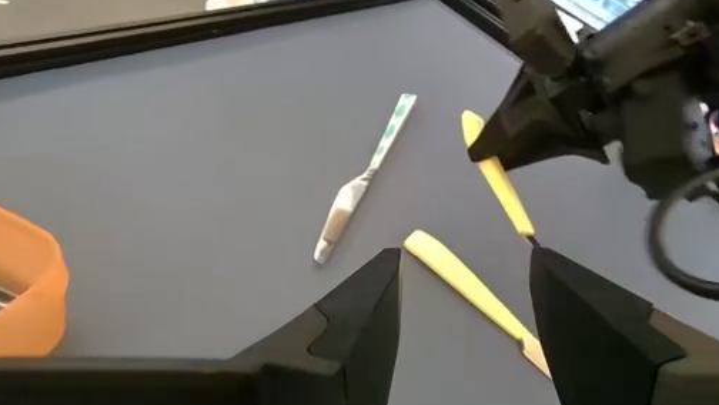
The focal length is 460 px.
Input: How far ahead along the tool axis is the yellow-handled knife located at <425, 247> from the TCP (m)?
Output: About 0.215m along the axis.
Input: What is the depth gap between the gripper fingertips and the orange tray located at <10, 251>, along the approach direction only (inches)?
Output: Around 4.0in forward.
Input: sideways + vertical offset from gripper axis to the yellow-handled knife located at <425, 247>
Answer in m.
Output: The gripper should go 0.008m left and 0.107m down.
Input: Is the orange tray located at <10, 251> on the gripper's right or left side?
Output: Left, as far as I can tell.
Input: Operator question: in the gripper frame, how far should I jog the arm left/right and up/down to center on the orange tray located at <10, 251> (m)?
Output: Move the gripper 0.212m left and 0.051m down.
